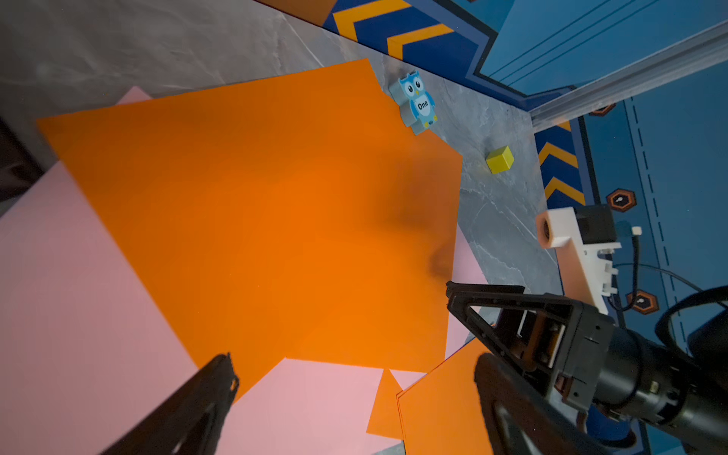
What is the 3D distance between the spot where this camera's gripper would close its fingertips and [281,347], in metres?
0.143

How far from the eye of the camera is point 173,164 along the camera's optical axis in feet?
0.614

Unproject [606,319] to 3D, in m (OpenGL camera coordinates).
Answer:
(0.167, -0.060, -0.169)

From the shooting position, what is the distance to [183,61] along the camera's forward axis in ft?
0.655

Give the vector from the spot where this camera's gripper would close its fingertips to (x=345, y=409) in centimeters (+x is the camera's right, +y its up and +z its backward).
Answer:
(-1.0, -11.3, -14.5)

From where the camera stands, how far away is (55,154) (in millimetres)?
153

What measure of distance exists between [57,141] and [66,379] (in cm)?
13.2

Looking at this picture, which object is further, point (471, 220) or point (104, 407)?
point (471, 220)

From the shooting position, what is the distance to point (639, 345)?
194 mm

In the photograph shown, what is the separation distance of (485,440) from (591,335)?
0.914 ft

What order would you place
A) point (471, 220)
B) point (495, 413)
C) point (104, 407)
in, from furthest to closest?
1. point (471, 220)
2. point (104, 407)
3. point (495, 413)

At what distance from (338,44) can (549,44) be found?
1.150 ft

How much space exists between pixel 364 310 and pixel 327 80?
0.234 m

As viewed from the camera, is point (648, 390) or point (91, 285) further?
point (648, 390)

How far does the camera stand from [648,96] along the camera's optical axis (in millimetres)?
497

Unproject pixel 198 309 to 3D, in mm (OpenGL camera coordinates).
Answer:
(-114, -59, -186)

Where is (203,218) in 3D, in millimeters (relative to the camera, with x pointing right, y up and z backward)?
(-117, 3, -194)

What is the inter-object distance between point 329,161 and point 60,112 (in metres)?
0.189

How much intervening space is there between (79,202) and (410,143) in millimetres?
317

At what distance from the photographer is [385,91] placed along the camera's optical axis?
32.6 cm

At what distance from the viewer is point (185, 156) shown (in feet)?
0.632

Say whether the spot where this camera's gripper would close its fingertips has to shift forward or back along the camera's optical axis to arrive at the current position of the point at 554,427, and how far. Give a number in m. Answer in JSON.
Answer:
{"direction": "back", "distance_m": 0.031}

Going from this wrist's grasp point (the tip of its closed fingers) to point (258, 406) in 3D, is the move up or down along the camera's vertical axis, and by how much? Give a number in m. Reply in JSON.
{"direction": "down", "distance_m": 0.083}

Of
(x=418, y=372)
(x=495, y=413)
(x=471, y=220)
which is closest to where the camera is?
(x=495, y=413)

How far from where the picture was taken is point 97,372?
6.04 inches

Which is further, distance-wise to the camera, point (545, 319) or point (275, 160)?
point (275, 160)

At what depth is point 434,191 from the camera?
356 mm
